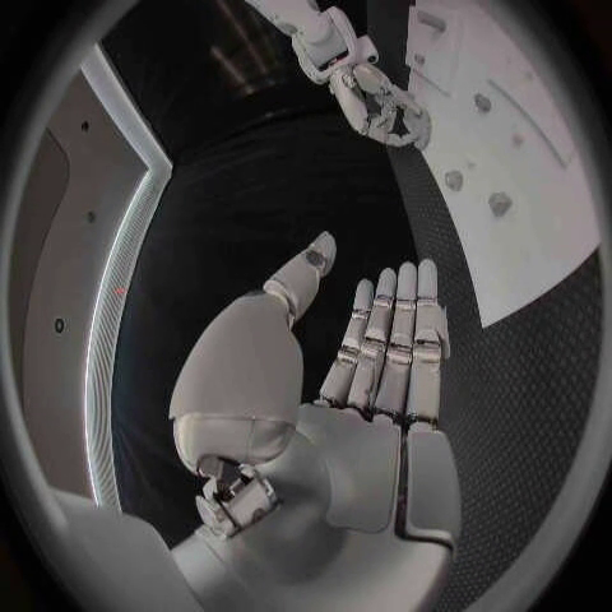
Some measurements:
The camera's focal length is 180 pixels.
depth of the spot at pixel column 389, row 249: 0.670m
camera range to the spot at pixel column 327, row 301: 0.651m
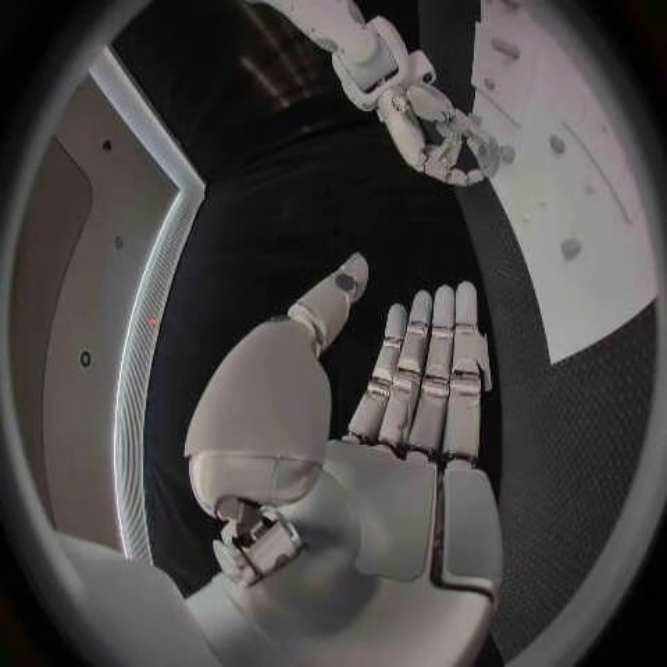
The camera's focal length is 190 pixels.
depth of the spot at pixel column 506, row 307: 0.235m
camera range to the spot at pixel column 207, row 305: 0.929m
